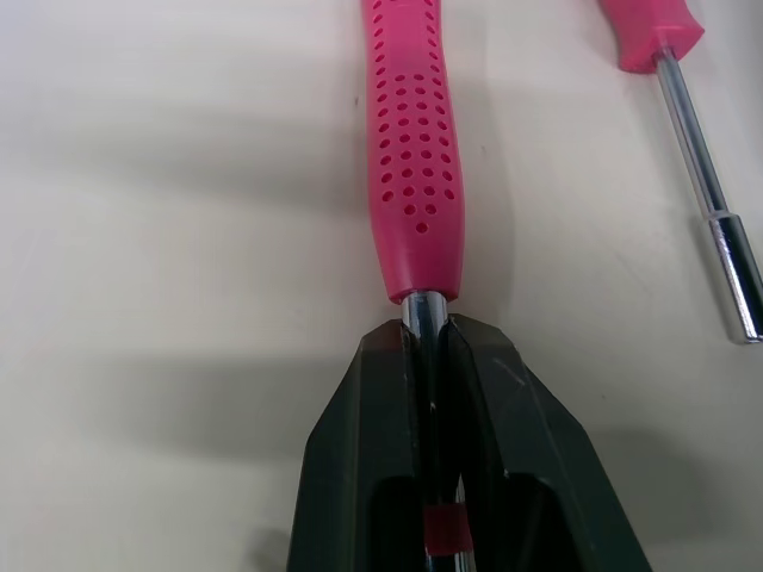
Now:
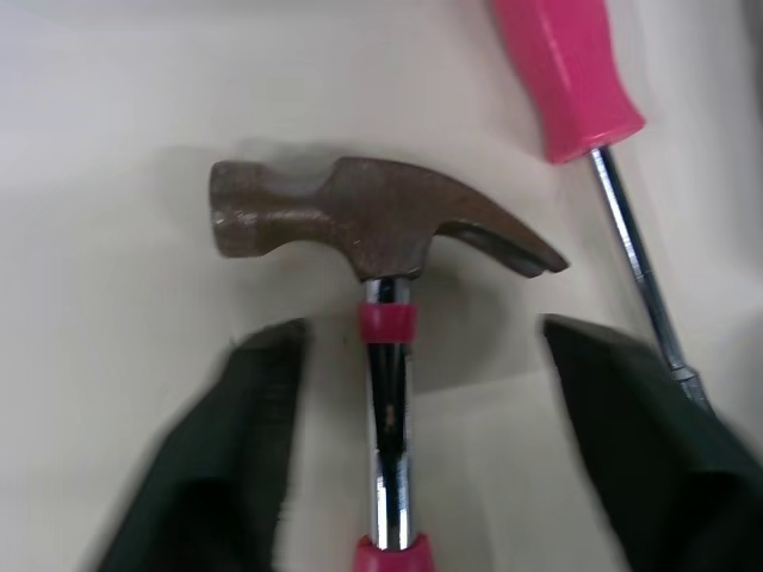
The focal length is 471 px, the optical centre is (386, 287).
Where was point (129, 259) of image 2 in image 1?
[253, 41]
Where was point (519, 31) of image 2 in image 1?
out of view
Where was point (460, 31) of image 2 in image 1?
out of view
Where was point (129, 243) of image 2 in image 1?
[257, 32]
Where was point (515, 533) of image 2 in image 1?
[534, 339]
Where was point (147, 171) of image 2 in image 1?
out of view
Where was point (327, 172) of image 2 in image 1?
out of view
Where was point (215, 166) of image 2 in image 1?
out of view
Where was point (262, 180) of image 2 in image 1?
out of view
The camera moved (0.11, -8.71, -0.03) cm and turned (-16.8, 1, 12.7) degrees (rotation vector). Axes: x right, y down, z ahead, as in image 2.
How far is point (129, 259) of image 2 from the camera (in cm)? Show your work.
In image 1: (253, 41)
Lens distortion: small
With the camera's turn undone = (253, 41) rotated by (16.8, -1, -12.7) degrees = (132, -126)
Shift in y = -126 - 259 = -385 px
Pixels from centre = -126 - 287 = -413 px
Depth = (focal length · move down - pixels from centre · move ahead) / shift = (471 · (-8.71) - (-413) · (-0.03)) / (-385) = (-4102.41 - 12.39) / (-385) = -4114.8 / (-385) = 10.7 cm
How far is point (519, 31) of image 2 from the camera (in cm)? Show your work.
In image 1: out of view, so can't triangulate
Estimated depth ≈ 10.8 cm
